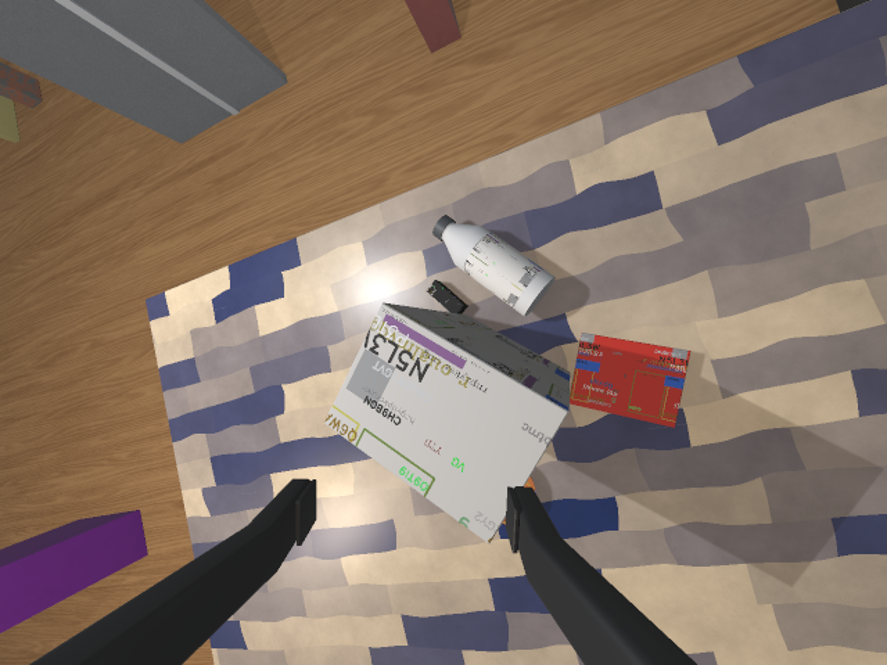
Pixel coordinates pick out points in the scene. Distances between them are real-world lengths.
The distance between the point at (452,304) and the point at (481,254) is 0.078 metres.
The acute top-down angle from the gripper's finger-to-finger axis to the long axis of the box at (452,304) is 39°.
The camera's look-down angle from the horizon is 71°.
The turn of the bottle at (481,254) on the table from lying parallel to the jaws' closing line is 35°.
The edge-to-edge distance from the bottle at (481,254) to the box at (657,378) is 0.062 metres.
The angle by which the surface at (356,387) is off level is 0°.
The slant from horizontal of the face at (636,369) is 0°.
